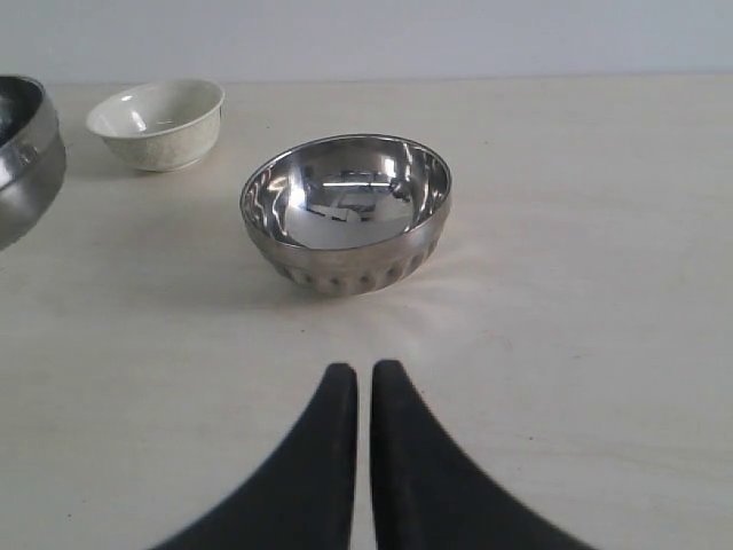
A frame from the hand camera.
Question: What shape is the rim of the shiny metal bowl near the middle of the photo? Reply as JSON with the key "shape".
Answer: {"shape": "round"}

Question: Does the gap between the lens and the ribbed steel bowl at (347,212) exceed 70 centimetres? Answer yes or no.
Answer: No

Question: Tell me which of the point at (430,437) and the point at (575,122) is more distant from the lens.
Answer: point at (575,122)

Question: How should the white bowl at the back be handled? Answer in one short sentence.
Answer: Hold it gently by the rim and set it down softly so that it doesn't chip or crack.

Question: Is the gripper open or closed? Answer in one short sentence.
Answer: The gripper is nearly closed, with only a narrow gap between its fingers.

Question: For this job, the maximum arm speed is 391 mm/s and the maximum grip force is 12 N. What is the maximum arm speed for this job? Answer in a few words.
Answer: 391 mm/s

